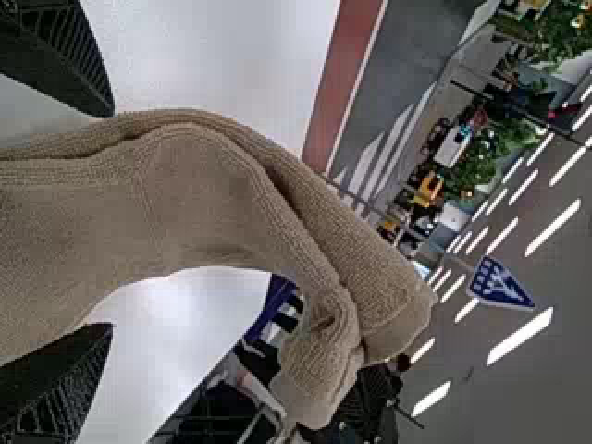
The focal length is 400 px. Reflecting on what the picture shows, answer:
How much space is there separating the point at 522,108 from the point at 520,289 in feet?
16.044

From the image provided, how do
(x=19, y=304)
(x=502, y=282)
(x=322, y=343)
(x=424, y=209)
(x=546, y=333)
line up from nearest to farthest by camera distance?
(x=322, y=343), (x=19, y=304), (x=502, y=282), (x=546, y=333), (x=424, y=209)

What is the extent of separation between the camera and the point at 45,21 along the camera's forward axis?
0.399 ft

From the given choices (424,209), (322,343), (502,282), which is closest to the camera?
(322,343)

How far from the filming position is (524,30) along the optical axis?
6502 millimetres

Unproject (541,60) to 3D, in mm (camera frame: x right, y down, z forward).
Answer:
(3984, -2644, 6694)

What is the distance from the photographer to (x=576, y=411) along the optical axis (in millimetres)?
3226

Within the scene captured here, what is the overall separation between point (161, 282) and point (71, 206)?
0.231 metres

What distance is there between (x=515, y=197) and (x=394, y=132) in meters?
3.477

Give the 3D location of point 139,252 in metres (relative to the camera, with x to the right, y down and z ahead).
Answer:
(-0.106, 0.021, 0.265)

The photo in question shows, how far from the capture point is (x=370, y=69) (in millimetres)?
3208

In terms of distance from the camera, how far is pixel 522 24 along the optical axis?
21.300ft

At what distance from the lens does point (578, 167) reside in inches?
241.29

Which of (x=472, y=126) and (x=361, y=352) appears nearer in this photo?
(x=361, y=352)

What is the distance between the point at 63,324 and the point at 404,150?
620.9 cm

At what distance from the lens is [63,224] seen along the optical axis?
0.216m

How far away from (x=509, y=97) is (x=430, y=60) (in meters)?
3.094

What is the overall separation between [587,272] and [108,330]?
16.721 ft

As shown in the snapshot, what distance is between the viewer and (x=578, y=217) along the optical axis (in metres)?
5.162

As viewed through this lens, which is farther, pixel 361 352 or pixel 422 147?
pixel 422 147

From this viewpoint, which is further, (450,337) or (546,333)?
(450,337)

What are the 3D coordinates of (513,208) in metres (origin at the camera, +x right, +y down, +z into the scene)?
(3.782, -0.242, 7.178)

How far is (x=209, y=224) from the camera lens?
0.242 metres
